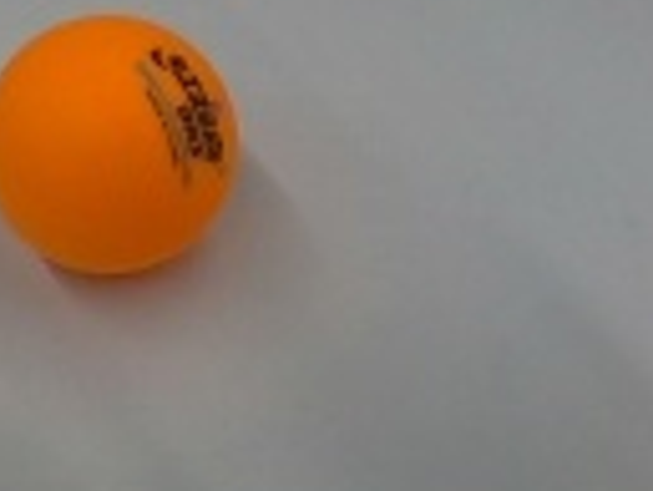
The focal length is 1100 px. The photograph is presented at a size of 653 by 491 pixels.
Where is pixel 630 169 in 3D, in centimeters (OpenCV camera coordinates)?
(5.5, -1.4, 21.0)

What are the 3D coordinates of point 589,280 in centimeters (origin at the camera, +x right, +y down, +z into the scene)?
(4.4, 0.6, 19.5)

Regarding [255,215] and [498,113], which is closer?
[255,215]

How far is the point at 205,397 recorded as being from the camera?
17.2 cm

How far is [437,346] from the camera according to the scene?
0.602ft

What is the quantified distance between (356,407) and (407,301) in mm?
22

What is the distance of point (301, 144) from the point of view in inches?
7.93

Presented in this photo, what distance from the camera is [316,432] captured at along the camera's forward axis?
0.172 metres

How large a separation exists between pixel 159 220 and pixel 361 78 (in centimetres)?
6.7

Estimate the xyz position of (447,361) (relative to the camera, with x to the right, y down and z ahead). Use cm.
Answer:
(1.9, 1.9, 18.2)

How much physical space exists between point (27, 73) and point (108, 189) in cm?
2.2

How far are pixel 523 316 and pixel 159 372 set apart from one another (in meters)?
0.062

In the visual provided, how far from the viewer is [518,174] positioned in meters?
0.205

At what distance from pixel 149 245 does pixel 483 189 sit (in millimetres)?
68

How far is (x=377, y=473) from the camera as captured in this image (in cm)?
17.0

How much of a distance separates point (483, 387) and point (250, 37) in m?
0.081

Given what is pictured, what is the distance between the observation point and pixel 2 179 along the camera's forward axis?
160 millimetres

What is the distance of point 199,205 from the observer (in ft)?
0.530

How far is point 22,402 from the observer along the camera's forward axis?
166mm
